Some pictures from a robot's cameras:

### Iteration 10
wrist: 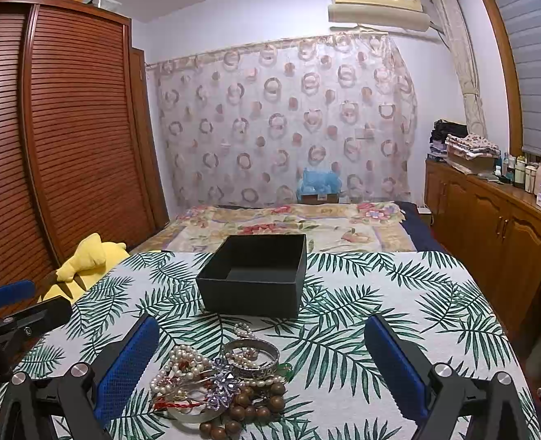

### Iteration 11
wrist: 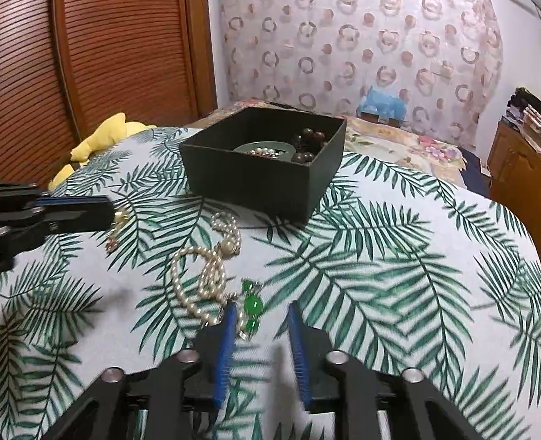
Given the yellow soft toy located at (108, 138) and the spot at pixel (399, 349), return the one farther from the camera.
The yellow soft toy located at (108, 138)

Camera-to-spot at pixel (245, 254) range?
0.189 metres

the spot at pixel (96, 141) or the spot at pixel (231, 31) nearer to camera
The spot at pixel (96, 141)

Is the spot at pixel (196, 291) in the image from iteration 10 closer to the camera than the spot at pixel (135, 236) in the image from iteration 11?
No

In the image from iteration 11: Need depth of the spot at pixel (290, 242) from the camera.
0.197 metres

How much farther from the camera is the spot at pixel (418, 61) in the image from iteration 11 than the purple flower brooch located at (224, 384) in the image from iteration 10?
1.176 metres

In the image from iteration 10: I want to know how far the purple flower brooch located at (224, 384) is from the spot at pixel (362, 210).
1.380 metres

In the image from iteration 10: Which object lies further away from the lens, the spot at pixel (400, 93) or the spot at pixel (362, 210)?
The spot at pixel (400, 93)

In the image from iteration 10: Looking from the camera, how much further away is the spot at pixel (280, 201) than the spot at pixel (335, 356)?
2.042 metres

